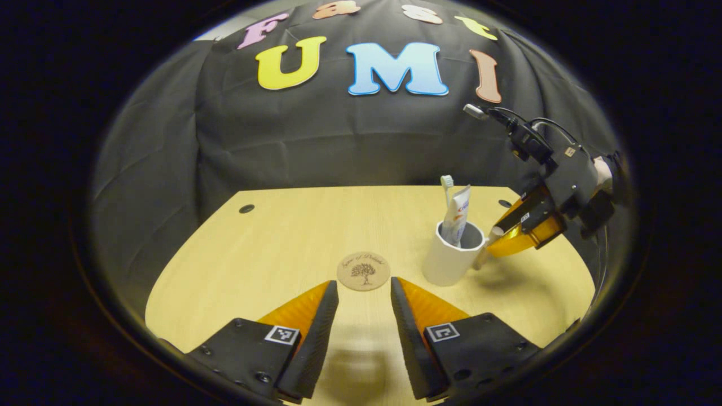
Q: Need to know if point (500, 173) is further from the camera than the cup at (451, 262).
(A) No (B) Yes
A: B
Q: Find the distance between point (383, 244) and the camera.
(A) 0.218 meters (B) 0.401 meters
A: B
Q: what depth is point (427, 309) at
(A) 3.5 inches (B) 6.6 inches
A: A
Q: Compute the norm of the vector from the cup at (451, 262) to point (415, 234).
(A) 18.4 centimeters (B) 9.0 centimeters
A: A
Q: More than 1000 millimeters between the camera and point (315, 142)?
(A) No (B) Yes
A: A
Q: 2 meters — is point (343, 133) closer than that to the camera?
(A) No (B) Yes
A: B
